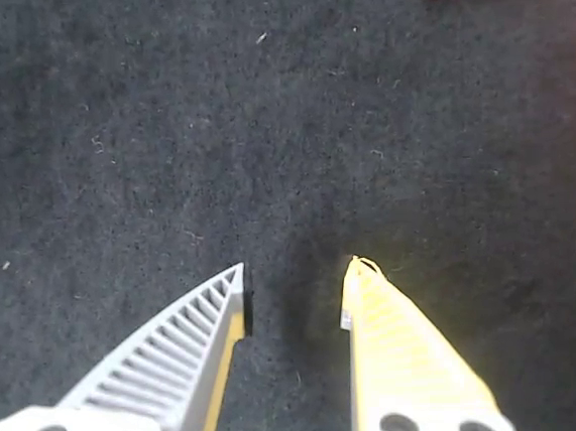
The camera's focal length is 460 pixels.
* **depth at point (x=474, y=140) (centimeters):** 14
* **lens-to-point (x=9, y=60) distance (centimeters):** 16
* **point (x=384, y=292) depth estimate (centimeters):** 11
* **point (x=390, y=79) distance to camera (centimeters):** 14
